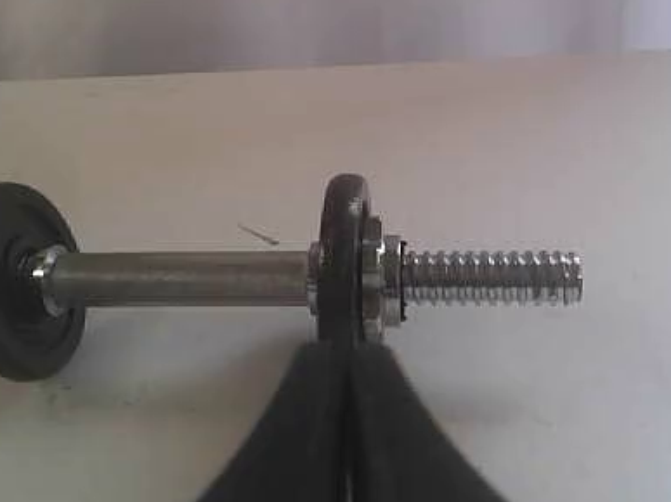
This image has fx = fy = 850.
Point to the dumbbell bar. Write None for anything that's not in the picture. [186, 274]
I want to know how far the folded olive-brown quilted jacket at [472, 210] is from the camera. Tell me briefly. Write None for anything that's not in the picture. None
In the actual world, the spot at [604, 466] is how far from the spot at [179, 411]? Tell me briefly. Somewhere around 18.5 cm.
What's the distance from my viewpoint to the spot at [486, 148]? Tell me briefly. The depth is 60.0 cm.
